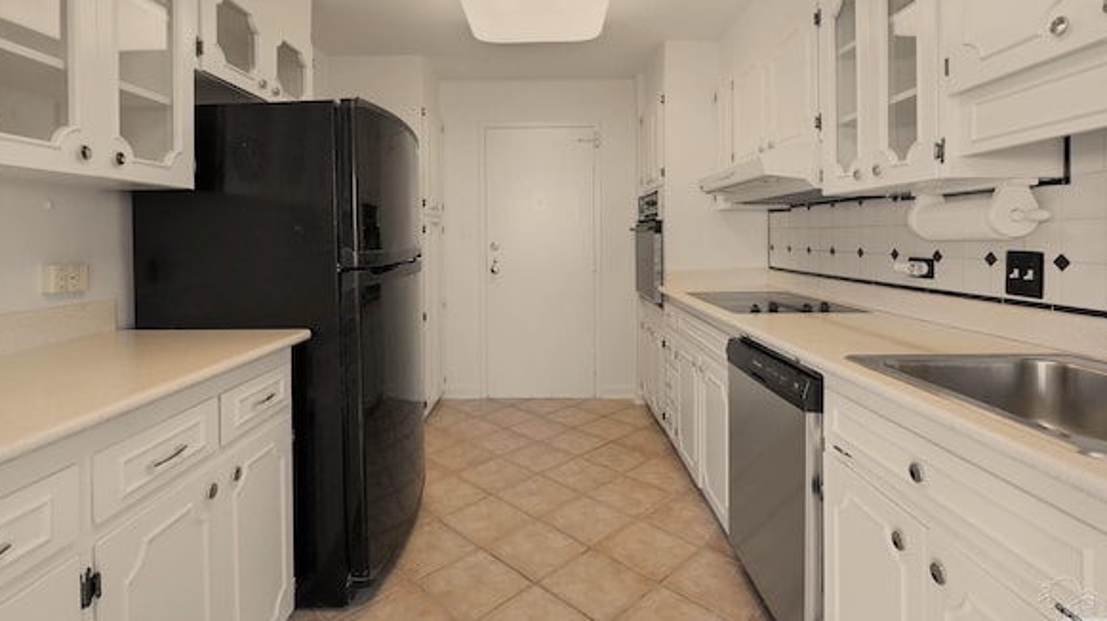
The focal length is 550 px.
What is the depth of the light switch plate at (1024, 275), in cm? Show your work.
Edge pixels: (1025, 250), (1025, 299)
Actual span ≈ 13.1 cm
Apparent span = 299 - 250 = 49 px
Distance = focal length * actual span / apparent span = 550 * 13.1 / 49 = 147.0 cm
